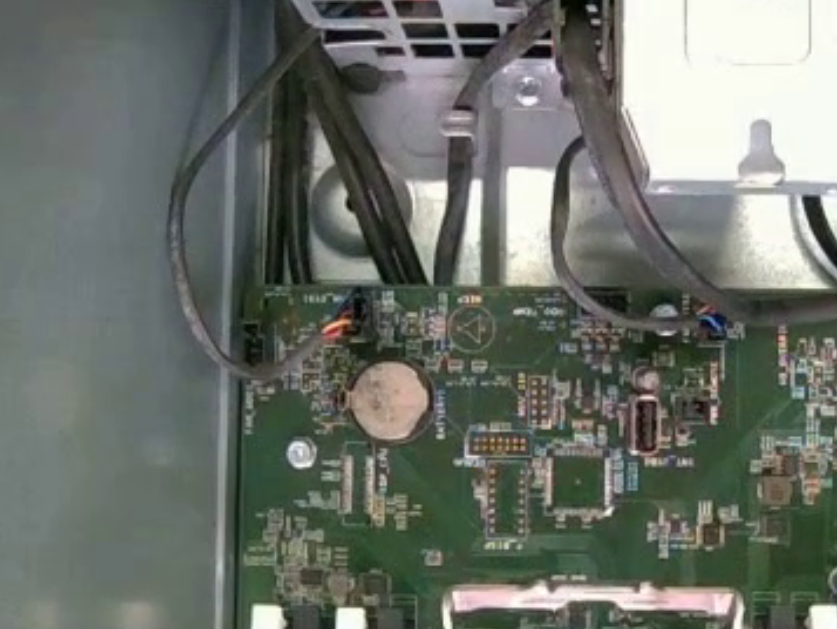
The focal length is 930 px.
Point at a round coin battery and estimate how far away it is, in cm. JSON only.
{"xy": [388, 397], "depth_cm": 23.7}
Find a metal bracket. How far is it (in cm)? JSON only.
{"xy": [758, 3], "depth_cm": 16.2}
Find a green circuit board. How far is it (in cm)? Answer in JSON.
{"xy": [735, 472], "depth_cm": 24.1}
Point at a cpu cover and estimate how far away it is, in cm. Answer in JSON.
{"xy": [524, 599], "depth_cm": 24.0}
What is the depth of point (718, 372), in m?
0.242
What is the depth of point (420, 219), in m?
0.262
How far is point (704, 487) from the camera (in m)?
0.241
